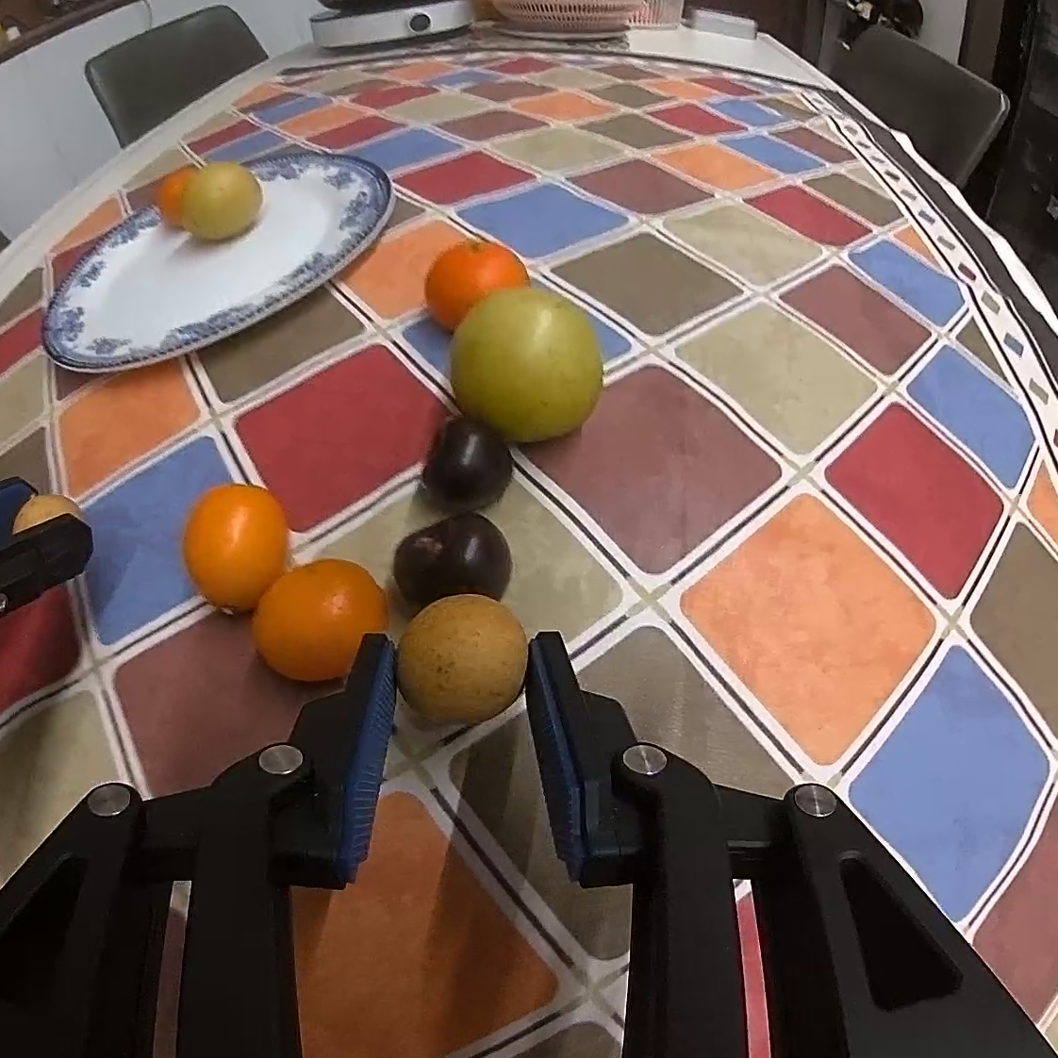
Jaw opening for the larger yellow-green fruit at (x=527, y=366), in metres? 0.045 metres.
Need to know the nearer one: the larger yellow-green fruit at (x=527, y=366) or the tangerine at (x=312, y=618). The tangerine.
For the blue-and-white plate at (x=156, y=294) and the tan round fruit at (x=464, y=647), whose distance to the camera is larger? The blue-and-white plate.
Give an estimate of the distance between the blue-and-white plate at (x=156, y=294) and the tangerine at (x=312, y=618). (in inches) 9.4 inches.
